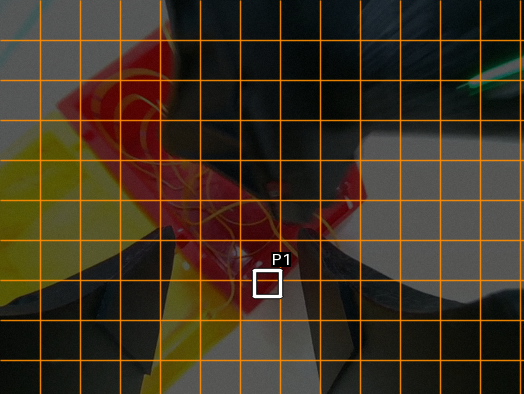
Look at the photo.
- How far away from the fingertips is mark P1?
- 8.9 cm
